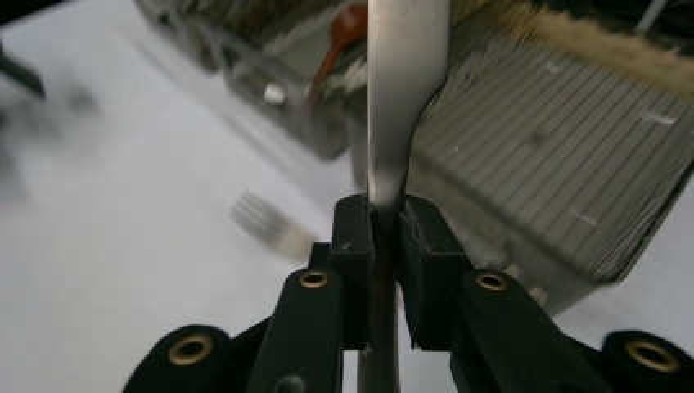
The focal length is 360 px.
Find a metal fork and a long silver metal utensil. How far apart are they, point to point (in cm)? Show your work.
Metal fork: pixel (259, 216), depth ≈ 25.7 cm
Long silver metal utensil: pixel (408, 22), depth ≈ 8.3 cm
Gap in the image plane ≈ 9.5 cm
Depth gap = 25.7 - 8.3 = 17.4 cm
Straight-line distance = sqrt(gap in the image plane^2 + depth gap^2) = sqrt(9.5^2 + 17.4^2) = 19.8 cm
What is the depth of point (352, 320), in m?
0.076
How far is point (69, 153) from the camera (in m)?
0.318
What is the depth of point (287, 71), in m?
0.226
